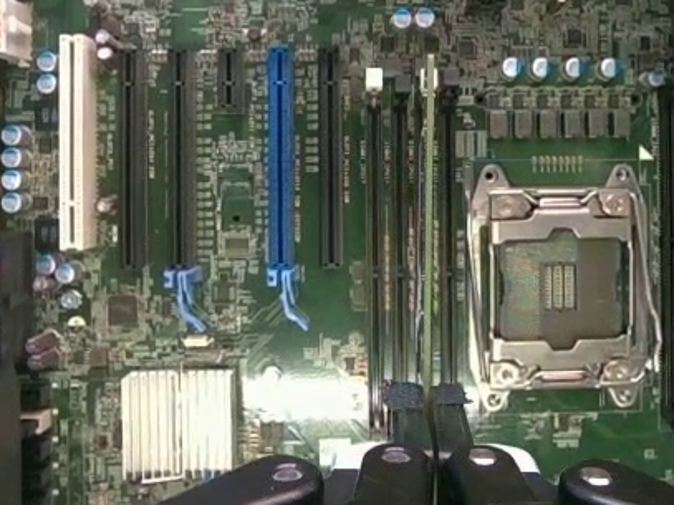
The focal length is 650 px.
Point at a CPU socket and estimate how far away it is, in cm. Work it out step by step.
Location: (562, 310)
Endpoints: (561, 187), (566, 388)
Apparent span = √((566 − 561)² + (388 − 187)²) = 201 px
True span ≈ 8.4 cm
Distance = focal length × true span / apparent span = 650 × 8.4 / 201 = 27.2 cm
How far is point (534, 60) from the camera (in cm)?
26.9
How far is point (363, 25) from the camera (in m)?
0.28
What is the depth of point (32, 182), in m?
0.27
